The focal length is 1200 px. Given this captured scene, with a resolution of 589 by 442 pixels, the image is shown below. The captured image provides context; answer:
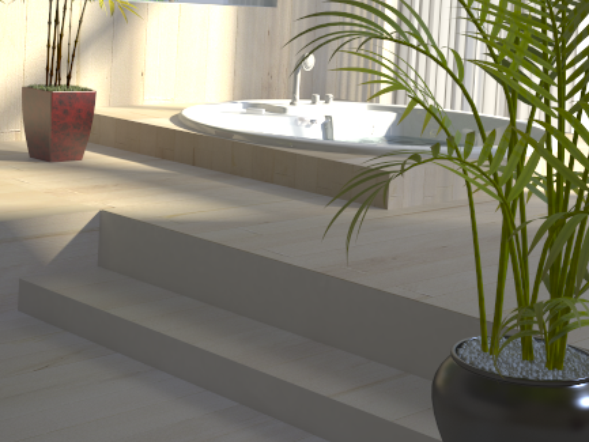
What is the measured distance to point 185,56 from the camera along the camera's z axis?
557cm

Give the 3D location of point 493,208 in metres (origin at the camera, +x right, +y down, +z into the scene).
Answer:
(0.67, -0.04, 4.06)

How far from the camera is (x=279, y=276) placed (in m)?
3.15

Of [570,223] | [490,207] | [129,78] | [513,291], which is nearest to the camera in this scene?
[570,223]

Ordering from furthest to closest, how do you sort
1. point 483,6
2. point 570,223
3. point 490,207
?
point 490,207
point 483,6
point 570,223

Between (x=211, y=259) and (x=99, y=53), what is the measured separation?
216 cm

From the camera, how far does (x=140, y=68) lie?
5.40m

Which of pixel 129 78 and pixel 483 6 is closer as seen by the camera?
pixel 483 6

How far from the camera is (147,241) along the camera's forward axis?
3.52 metres

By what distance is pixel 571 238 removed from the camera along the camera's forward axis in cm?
166

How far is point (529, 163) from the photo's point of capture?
1.61 meters

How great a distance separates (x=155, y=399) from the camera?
289cm

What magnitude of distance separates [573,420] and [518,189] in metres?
0.31

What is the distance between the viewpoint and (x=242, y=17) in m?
5.77

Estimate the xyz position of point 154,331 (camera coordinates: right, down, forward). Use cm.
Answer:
(-35, 27, 309)

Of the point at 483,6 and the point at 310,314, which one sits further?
the point at 310,314

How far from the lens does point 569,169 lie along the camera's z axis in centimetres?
157

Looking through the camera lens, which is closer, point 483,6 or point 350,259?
point 483,6

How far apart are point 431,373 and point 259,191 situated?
1461mm

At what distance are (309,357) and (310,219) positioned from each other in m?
0.82

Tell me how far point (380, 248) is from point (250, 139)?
3.84 feet

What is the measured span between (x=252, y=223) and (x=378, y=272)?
62cm

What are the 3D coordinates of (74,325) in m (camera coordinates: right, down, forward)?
(-0.59, 0.28, 3.34)
